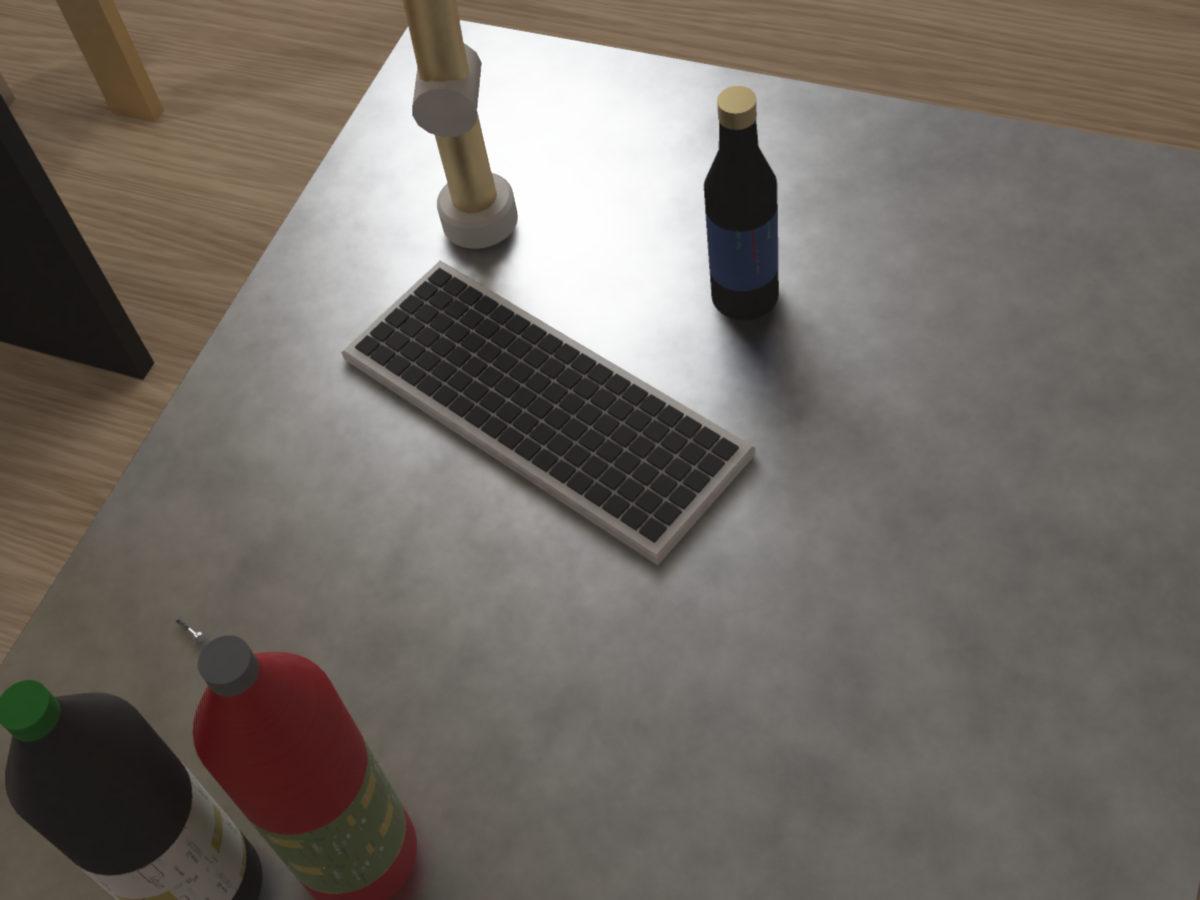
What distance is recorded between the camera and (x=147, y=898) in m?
0.983

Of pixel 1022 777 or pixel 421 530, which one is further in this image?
pixel 421 530

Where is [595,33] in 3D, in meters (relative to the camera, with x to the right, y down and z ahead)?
(-0.008, -0.757, 2.764)

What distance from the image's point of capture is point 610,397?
4.205ft

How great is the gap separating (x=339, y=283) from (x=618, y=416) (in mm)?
319

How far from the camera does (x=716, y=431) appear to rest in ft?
4.116

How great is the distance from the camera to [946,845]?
1056 mm

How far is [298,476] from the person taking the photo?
50.84 inches

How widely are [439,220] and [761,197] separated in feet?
1.179

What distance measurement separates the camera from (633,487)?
122.9 centimetres

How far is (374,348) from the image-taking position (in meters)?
1.340

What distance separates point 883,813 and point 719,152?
519 mm

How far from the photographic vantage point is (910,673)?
44.52 inches

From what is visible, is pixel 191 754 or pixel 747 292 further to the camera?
pixel 747 292

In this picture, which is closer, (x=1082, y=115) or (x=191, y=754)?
(x=191, y=754)

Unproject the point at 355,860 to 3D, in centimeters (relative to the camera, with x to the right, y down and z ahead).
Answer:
(-16.2, 27.1, 100.5)

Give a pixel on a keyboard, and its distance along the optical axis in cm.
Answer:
[551, 409], 128.4 cm

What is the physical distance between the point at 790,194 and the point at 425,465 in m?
0.429
